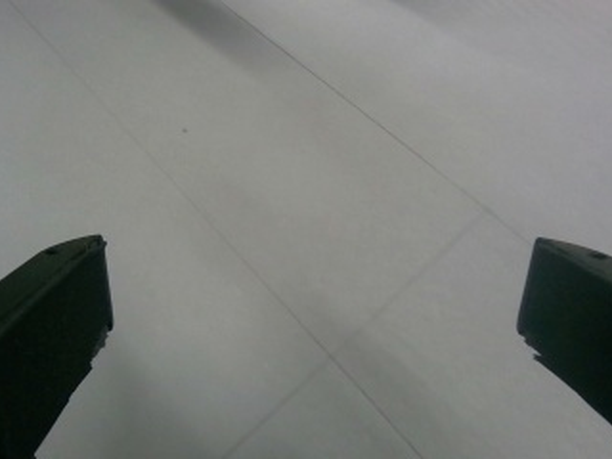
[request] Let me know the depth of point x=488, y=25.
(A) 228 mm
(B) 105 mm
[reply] (A) 228 mm
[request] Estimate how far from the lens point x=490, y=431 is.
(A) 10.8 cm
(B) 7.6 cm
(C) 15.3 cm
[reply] (C) 15.3 cm
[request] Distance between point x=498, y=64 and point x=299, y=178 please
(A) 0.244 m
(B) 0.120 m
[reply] (B) 0.120 m
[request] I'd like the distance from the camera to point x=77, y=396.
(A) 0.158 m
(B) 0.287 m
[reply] (A) 0.158 m
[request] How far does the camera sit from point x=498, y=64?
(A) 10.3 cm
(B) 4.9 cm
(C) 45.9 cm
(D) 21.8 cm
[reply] (D) 21.8 cm
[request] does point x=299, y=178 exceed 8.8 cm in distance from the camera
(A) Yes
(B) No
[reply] (A) Yes
